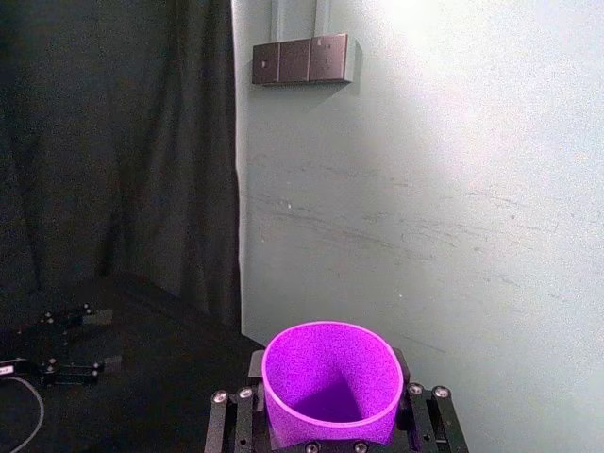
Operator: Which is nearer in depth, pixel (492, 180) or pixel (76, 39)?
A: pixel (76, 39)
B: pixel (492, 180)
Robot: B
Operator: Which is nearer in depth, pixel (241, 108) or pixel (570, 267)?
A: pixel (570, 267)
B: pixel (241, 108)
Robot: A
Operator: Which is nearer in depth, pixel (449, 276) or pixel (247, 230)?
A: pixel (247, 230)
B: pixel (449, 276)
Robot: B
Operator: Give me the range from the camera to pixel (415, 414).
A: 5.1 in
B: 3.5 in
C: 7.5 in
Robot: A
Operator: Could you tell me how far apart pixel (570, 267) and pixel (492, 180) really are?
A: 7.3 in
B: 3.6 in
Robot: A
